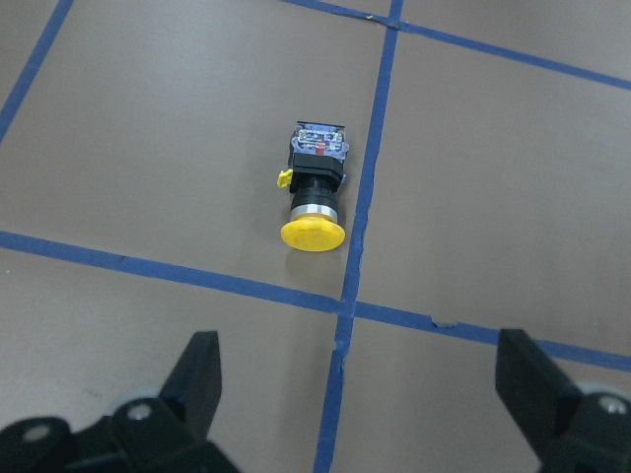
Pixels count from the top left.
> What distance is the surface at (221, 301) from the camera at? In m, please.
It's roughly 0.275 meters from the lens.
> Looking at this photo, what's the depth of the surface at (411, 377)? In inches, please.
The depth is 10.8 inches.
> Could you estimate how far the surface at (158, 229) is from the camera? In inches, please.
It's 11.2 inches away.
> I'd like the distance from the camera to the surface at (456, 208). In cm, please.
Maybe 32.2 centimeters.
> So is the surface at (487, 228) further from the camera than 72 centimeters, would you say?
No.
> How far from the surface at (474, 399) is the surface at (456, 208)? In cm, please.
About 12.6 centimeters, straight-line.
